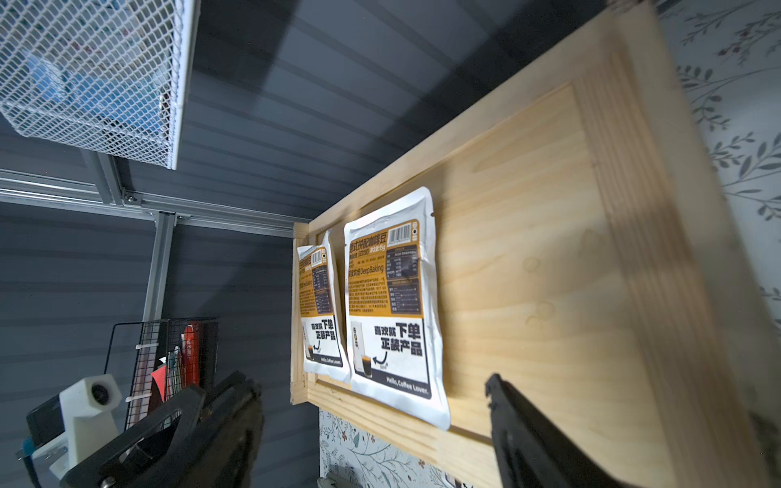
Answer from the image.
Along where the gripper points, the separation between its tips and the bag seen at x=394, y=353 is 6.2 cm.
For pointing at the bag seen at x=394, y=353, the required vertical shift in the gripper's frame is down.
